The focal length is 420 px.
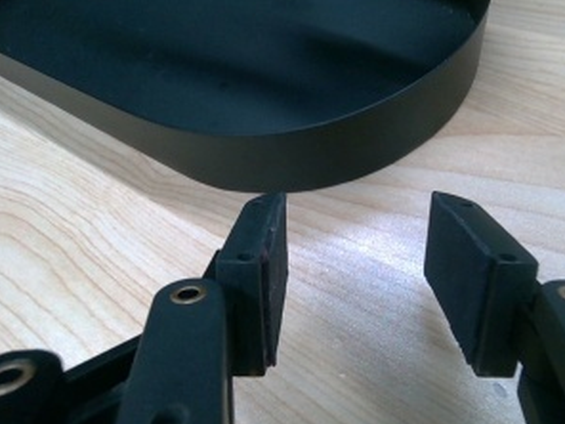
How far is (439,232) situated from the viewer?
0.302 feet

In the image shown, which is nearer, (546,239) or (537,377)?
(537,377)

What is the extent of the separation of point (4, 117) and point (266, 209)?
0.572ft

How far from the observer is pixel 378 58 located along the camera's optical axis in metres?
0.17

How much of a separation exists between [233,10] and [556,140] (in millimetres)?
161

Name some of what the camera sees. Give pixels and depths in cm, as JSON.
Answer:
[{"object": "tray wall", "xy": [321, 159], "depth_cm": 12.8}]

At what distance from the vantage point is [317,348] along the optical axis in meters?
0.11

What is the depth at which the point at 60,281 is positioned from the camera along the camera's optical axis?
147 millimetres

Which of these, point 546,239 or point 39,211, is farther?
point 39,211

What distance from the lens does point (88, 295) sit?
141 millimetres

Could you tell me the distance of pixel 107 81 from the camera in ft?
0.66

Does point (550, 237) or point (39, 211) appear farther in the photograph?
point (39, 211)

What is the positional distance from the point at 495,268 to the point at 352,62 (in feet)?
0.41

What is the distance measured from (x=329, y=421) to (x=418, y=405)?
0.074ft

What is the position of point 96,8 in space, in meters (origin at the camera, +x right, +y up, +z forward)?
(-0.103, 0.114, 0.243)

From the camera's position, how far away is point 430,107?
12.8cm

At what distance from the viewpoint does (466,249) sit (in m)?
0.08

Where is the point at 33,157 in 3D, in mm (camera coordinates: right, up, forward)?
(-105, 23, 187)
